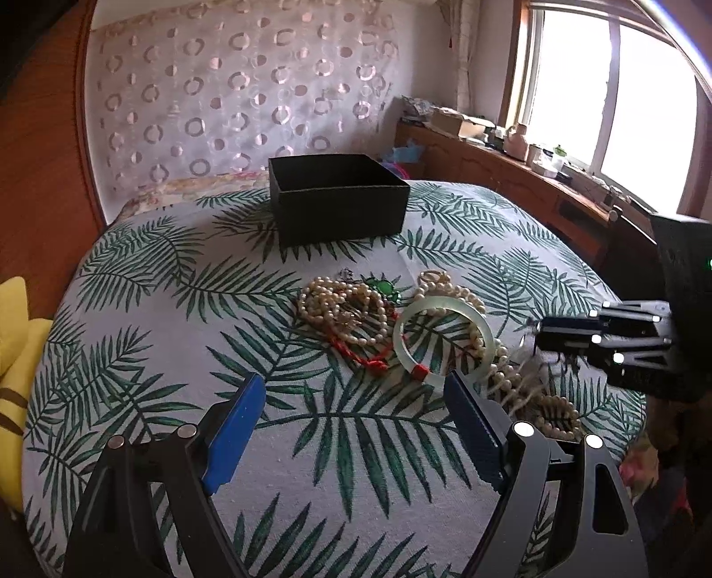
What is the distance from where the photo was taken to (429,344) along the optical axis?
0.597 feet

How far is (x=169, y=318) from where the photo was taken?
0.174m

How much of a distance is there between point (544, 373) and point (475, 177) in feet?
5.281

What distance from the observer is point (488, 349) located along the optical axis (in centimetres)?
17.0

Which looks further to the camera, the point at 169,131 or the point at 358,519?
the point at 169,131

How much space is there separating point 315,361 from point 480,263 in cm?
19.9

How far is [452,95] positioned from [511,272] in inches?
85.81

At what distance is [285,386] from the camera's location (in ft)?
0.491

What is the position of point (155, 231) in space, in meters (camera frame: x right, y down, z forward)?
(-0.245, -0.087, 0.262)

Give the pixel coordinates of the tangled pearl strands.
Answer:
(343, 311)

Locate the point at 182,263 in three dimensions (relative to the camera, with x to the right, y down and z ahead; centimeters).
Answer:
(-16.4, -3.7, 22.0)

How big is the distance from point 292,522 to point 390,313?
14.9 cm

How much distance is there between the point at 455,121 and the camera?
142.2cm

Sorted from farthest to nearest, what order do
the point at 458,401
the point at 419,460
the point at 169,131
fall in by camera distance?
the point at 169,131, the point at 419,460, the point at 458,401

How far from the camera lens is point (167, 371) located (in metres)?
0.143

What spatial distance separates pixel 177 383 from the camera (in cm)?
13.9

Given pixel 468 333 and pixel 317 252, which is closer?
pixel 468 333

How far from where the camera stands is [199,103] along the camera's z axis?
50.03 inches

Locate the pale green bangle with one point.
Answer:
(445, 340)
